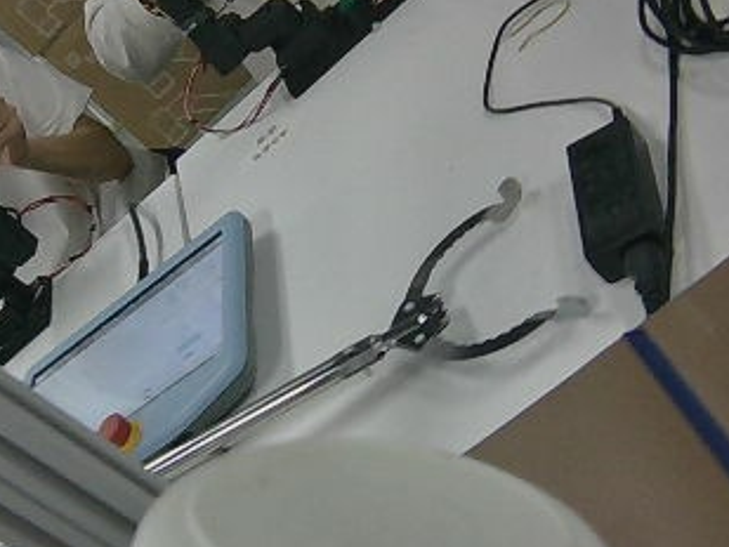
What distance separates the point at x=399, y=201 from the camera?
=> roughly 34.7 in
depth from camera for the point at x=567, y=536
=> roughly 5.2 in
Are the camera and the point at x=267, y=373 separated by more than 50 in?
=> no
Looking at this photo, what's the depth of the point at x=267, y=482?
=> roughly 5.5 in
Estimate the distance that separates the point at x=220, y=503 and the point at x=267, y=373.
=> roughly 28.7 in
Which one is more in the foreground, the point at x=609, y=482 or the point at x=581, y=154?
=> the point at x=609, y=482
